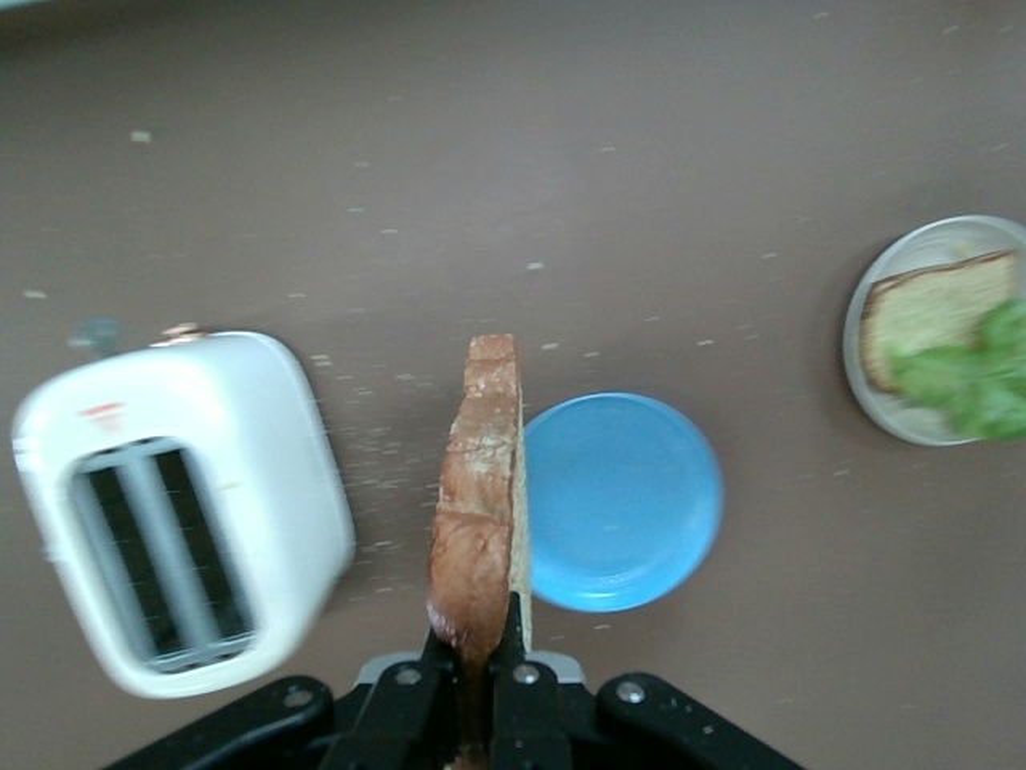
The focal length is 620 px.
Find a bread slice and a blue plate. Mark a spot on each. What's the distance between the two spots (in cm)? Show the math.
Bread slice: at (924, 308), depth ≈ 52.8 cm
Blue plate: at (626, 488), depth ≈ 55.5 cm
Difference in the image plane ≈ 29.7 cm
Depth difference = 55.5 - 52.8 = 2.7 cm
Distance = √(difference in the image plane² + depth difference²) = √(29.7² + 2.7²) = 29.8 cm
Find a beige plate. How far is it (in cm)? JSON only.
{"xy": [946, 241], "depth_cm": 53.6}
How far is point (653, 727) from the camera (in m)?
0.099
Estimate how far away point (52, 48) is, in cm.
47.4
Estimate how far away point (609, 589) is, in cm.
56.0
